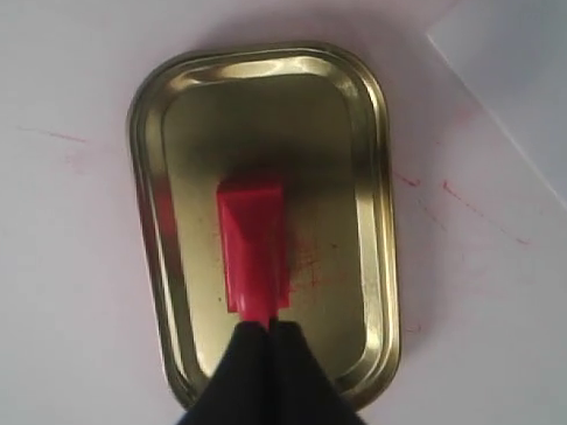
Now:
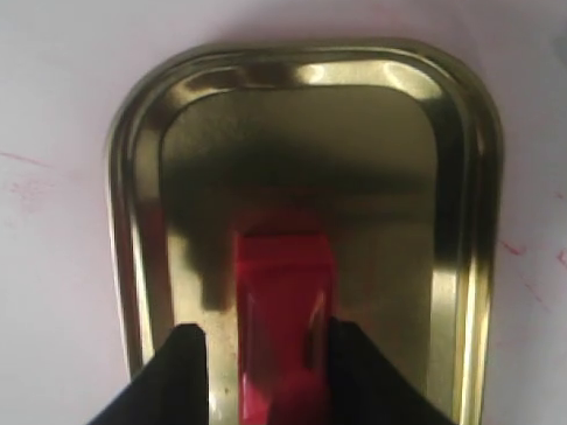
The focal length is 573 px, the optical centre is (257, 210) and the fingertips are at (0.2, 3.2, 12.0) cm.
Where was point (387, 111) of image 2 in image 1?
[311, 91]
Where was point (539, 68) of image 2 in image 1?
[409, 55]
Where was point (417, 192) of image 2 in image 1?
[337, 145]
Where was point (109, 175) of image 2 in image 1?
[129, 143]
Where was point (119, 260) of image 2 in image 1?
[140, 204]
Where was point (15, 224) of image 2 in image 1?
[68, 185]
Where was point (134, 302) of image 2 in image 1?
[152, 233]
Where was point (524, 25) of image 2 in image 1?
[395, 27]
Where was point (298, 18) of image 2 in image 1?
[246, 32]
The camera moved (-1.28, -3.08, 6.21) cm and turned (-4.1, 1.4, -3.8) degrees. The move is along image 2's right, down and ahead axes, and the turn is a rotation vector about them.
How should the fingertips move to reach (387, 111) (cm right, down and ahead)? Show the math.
In image 1: (311, 91)
Lens distortion: small
With the camera's turn undone = (311, 91) rotated by (4.1, -1.4, 3.8) degrees = (307, 51)
Disparity in x = 307 - 387 = -80 px
Pixels from centre = 307 - 257 = 50 px
Depth = (focal length × move right - pixels from centre × move ahead) / disparity = (573 × (-1.28) - 50 × 6.21) / (-80) = (-733.44 - 310.5) / (-80) = -1043.94 / (-80) = 13.0 cm
Right of the camera = (x - centre x) × depth / focal length = (387 - 257) × 13.0 / 573 = 2.9 cm
Down from the camera = (y - centre y) × depth / focal length = (111 - 210) × 13.0 / 573 = -2.2 cm
Offset = (right, down, depth) - fingertips = (2.9, -2.2, 13.0) - (0.2, 3.2, 12.0) = (2.7, -5.4, 1.0) cm
Would the fingertips close on that exact spot? no
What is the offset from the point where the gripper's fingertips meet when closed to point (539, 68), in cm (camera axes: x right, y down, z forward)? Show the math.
In image 1: (409, 55)
Lens distortion: small
With the camera's turn undone = (409, 55) rotated by (4.1, -1.4, 3.8) degrees = (409, 21)
Disparity in x = 409 - 539 = -130 px
Pixels from centre = 409 - 257 = 152 px
Depth = (focal length × move right - pixels from centre × move ahead) / disparity = (573 × (-1.28) - 152 × 6.21) / (-130) = (-733.44 - 943.92) / (-130) = -1677.36 / (-130) = 12.9 cm
Right of the camera = (x - centre x) × depth / focal length = (539 - 257) × 12.9 / 573 = 6.3 cm
Down from the camera = (y - centre y) × depth / focal length = (68 - 210) × 12.9 / 573 = -3.2 cm
Offset = (right, down, depth) - fingertips = (6.3, -3.2, 12.9) - (0.2, 3.2, 12.0) = (6.1, -6.4, 0.9) cm
Would the fingertips close on that exact spot? no
